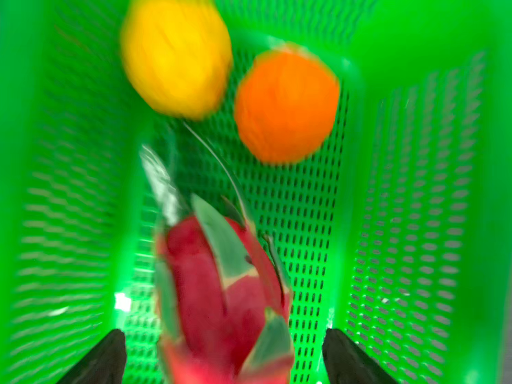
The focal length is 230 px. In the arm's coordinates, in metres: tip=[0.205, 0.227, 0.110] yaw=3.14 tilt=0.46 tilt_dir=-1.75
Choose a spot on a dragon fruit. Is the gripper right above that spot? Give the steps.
Dragon fruit: pixel (218, 285)
Where the gripper would land: (229, 314)
Error right in the picture ≈ -0.006 m
Error up in the picture ≈ 0.012 m
Picture right, in the arm's axes = (cos(yaw), sin(yaw)) = (cos(3.14), sin(3.14)) = (-1.000, 0.002)
Picture up, in the arm's axes = (-sin(yaw), cos(yaw)) = (-0.002, -1.000)
Move = error right × picture right + error up × picture up = -0.006 × (-1.000, 0.002) + 0.012 × (-0.002, -1.000) = (0.006, -0.012) m
Goal = tip + move = (0.205, 0.227) + (0.006, -0.012) = (0.211, 0.215) m
Distance to move = √(0.006² + (-0.012)²) = 0.013 m
Lined up (within 0.02 m)? 0.013 < 0.02, so yes
